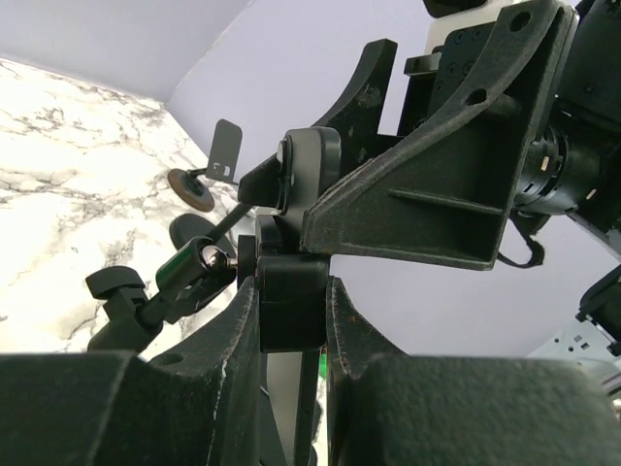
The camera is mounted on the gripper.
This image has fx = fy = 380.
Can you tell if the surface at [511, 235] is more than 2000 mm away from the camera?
Nope.
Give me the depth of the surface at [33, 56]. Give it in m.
0.528 m.
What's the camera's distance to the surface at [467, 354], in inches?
31.4 in.
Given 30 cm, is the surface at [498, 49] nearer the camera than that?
Yep.
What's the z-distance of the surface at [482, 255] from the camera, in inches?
5.9 in.
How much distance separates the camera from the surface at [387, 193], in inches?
5.3 in.
